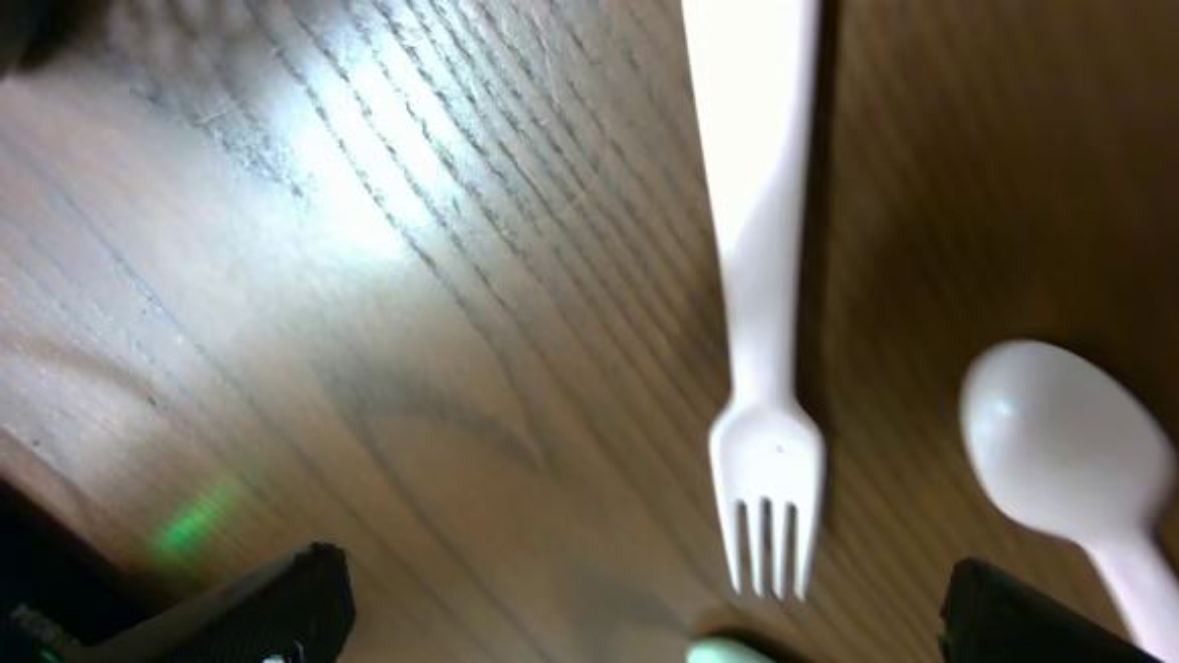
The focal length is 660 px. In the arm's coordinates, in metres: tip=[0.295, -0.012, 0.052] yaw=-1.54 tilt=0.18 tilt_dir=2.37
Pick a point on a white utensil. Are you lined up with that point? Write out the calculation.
White utensil: pixel (1072, 451)
Spot straight below the gripper: (679, 362)
Offset right in the image ~ 0.084 m
Offset up in the image ~ -0.009 m
Image right, in the arm's axes = (cos(yaw), sin(yaw)) = (cos(-1.54), sin(-1.54)) = (0.031, -1.000)
Image up, in the arm's axes = (-sin(yaw), cos(yaw)) = (1.000, 0.031)
Move = offset right * image right + offset up * image up = 0.084 * (0.031, -1.000) + (-0.009) * (1.000, 0.031) = (-0.006, -0.084) m
New position = tip + move = (0.295, -0.012) + (-0.006, -0.084) = (0.289, -0.096) m
Length of the move = sqrt((-0.006)**2 + (-0.084)**2) = 0.084 m
Lined up (within 0.02 m)? 0.084 >= 0.02, so no
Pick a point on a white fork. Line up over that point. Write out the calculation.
White fork: pixel (753, 37)
Spot straight below the gripper: (679, 362)
Offset right in the image ~ 0.011 m
Offset up in the image ~ 0.068 m
Image right, in the arm's axes = (cos(yaw), sin(yaw)) = (cos(-1.54), sin(-1.54)) = (0.031, -1.000)
Image up, in the arm's axes = (-sin(yaw), cos(yaw)) = (1.000, 0.031)
Move = offset right * image right + offset up * image up = 0.011 * (0.031, -1.000) + 0.068 * (1.000, 0.031) = (0.068, -0.009) m
New position = tip + move = (0.295, -0.012) + (0.068, -0.009) = (0.363, -0.021) m
Length of the move = sqrt(0.068**2 + (-0.009)**2) = 0.069 m
Lined up before the move (within 0.02 m)? 0.069 >= 0.02, so no
